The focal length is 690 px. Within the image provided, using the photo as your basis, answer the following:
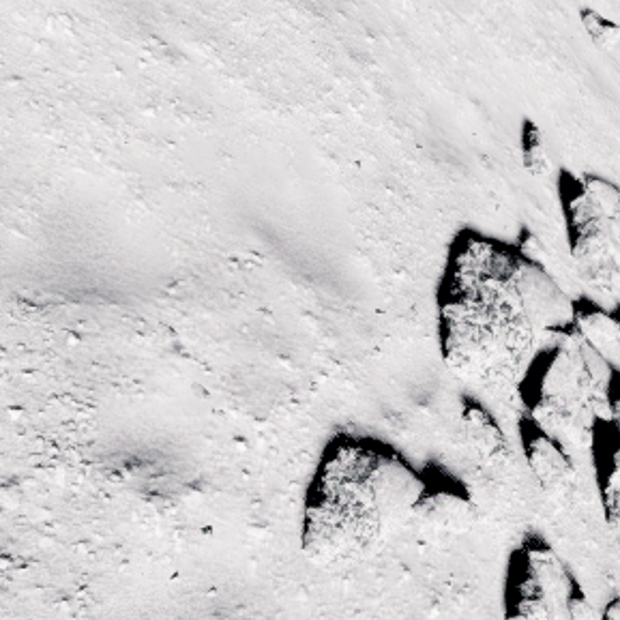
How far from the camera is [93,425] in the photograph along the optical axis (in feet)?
13.2

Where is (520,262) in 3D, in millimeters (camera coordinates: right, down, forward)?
(2160, -468, 6784)

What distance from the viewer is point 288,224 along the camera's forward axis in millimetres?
5512

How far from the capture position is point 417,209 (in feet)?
21.4

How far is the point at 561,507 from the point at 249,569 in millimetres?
3189

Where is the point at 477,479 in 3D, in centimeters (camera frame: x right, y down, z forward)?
(141, 142, 555)

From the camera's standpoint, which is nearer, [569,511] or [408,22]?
[569,511]

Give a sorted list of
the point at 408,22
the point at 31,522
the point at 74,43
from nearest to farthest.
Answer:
1. the point at 31,522
2. the point at 74,43
3. the point at 408,22

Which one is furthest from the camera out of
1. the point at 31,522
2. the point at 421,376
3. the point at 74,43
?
the point at 421,376

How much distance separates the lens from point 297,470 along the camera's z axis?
4642 millimetres

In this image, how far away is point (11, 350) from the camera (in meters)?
3.98

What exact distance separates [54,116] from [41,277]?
1.20m

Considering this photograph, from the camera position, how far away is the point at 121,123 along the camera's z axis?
503cm

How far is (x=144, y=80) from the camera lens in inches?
209

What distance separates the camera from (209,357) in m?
4.62

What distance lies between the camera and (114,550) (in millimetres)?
3832

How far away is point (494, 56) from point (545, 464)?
17.4ft

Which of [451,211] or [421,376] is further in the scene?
[451,211]

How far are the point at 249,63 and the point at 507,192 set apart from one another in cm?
322

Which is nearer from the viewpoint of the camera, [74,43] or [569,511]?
[74,43]

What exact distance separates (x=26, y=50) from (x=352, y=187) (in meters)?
2.67

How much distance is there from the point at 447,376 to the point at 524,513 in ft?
4.46

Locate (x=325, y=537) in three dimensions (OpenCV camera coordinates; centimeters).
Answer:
(12, 148, 441)
